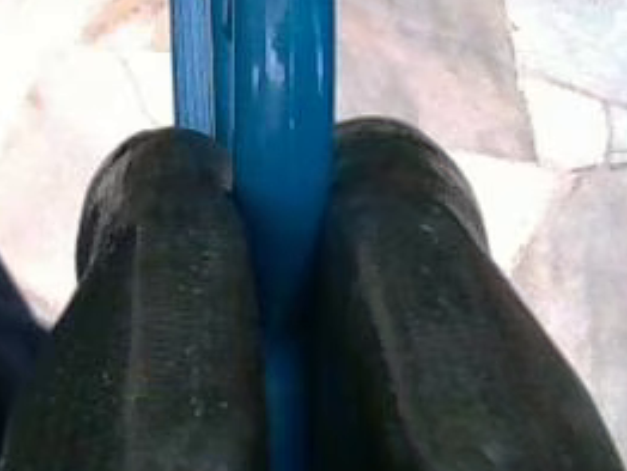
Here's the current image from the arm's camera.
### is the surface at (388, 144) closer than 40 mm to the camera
nope

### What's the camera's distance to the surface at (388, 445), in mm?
63 mm

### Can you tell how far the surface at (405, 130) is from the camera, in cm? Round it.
9 cm

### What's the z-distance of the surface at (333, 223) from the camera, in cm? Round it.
8 cm

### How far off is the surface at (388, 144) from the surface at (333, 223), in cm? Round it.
1 cm

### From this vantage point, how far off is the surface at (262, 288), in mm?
80 mm

